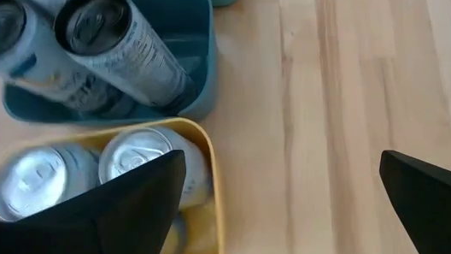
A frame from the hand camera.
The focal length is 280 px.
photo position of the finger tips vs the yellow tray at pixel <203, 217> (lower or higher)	higher
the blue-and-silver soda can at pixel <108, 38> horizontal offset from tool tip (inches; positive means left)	4.5
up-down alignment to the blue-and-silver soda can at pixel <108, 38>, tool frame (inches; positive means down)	-1.6
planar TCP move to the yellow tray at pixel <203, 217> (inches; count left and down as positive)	(2.9, 5.8)
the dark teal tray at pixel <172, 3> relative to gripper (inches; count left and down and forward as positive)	(4.4, -2.6, 9.2)
